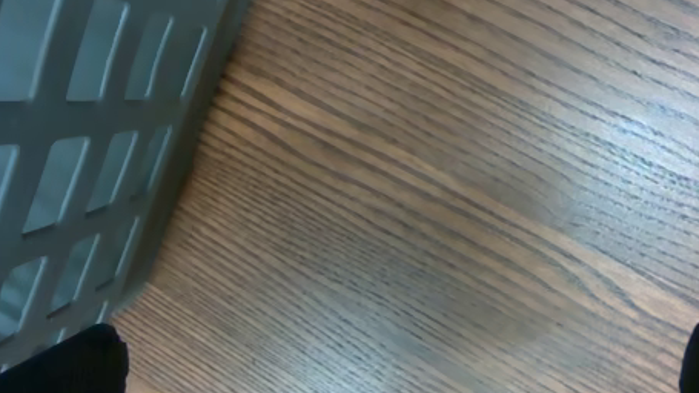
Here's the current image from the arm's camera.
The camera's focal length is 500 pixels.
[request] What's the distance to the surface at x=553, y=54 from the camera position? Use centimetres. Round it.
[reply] Somewhere near 19 cm.
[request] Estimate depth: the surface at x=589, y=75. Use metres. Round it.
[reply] About 0.19 m.
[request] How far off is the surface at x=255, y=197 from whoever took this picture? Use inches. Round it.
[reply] It's roughly 9 in from the lens.
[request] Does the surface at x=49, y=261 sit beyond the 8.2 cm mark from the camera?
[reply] Yes.
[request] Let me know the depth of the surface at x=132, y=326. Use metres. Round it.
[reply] 0.26 m, roughly.
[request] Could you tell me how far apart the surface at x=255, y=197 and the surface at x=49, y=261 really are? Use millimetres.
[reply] roughly 84 mm
